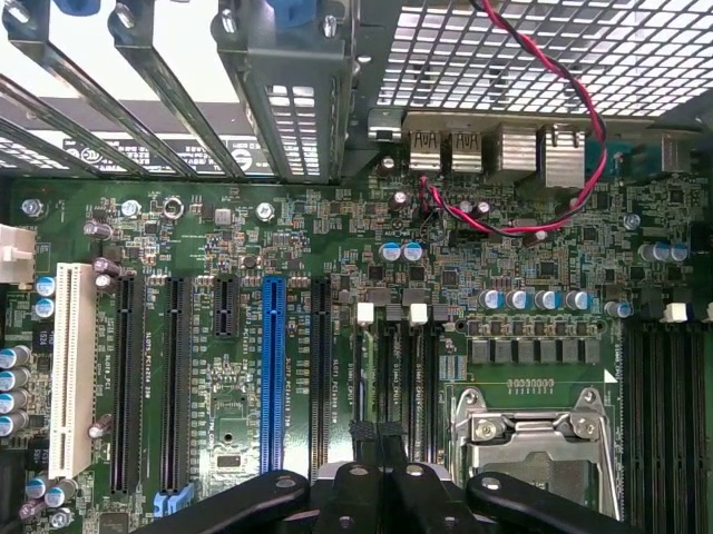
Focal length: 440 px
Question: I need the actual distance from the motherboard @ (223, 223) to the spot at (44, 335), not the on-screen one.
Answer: About 88 mm.

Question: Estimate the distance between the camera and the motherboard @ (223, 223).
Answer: About 194 mm.

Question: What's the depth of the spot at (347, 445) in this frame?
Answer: About 193 mm.

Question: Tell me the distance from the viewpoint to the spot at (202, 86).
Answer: About 107 mm.

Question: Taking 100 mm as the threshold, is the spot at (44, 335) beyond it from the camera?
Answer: Yes.

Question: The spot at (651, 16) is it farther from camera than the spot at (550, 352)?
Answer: No.

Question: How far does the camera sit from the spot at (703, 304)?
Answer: About 192 mm.

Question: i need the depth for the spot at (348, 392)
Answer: About 195 mm.

